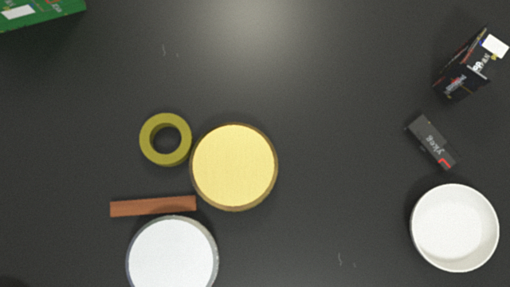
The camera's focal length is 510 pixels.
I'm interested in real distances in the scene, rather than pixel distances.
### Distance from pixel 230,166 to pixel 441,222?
21.5 cm

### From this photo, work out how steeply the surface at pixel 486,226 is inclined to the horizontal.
66°

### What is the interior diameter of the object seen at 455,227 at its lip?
7.9 cm

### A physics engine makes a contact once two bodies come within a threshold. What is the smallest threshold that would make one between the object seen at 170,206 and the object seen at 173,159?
3.2 cm

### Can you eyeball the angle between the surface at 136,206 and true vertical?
90°

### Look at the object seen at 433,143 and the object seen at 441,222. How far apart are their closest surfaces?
1.6 cm

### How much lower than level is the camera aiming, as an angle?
80°

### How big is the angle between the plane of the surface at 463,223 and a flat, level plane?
0°

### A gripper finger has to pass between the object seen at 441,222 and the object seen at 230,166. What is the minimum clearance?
13.4 cm

